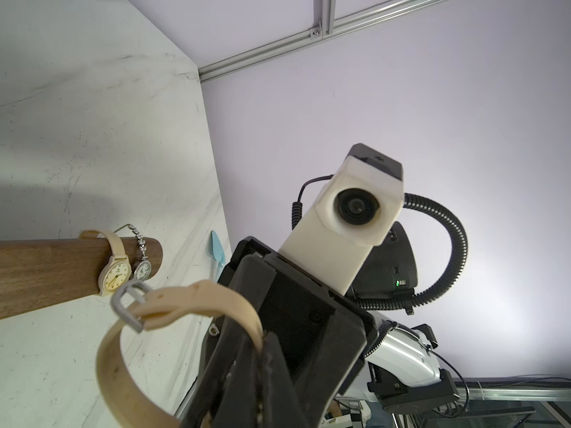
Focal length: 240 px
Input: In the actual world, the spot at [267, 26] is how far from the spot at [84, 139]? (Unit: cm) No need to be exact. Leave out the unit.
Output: 55
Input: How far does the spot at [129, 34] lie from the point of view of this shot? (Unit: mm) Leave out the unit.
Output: 417
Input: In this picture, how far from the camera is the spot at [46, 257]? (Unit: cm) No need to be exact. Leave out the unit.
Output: 17
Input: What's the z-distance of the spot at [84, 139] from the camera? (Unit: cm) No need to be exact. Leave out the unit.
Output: 30
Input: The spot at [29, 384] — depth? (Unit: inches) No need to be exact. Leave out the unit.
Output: 8
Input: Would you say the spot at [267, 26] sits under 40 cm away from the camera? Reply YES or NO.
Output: NO
